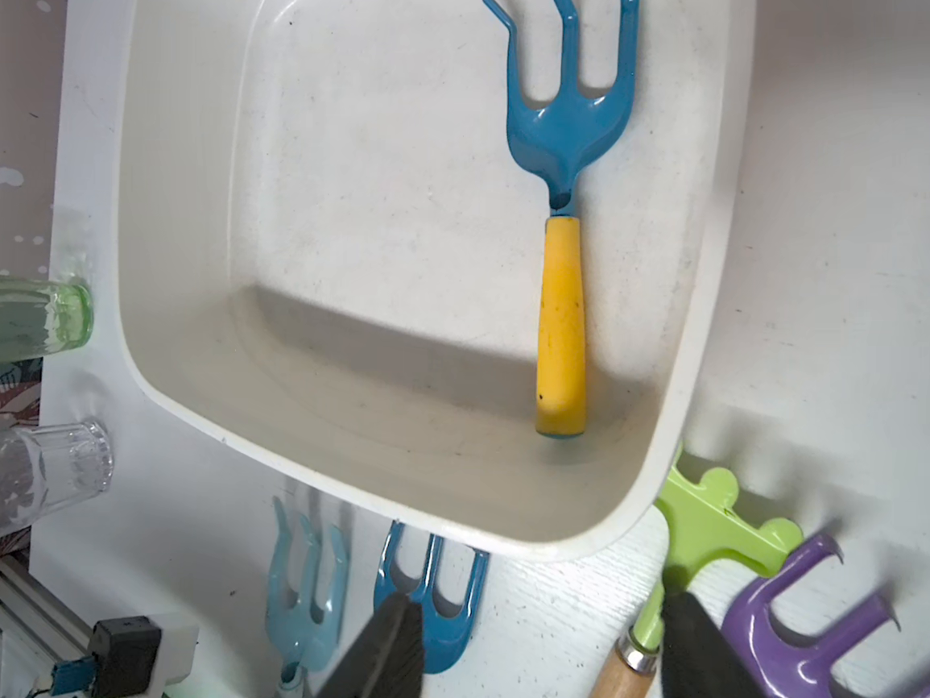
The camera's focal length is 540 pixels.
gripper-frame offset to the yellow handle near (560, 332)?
1.1 cm right, 4.0 cm down, 17.0 cm forward
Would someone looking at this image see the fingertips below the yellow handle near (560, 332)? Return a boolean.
True
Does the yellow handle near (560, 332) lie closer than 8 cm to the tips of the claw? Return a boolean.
False
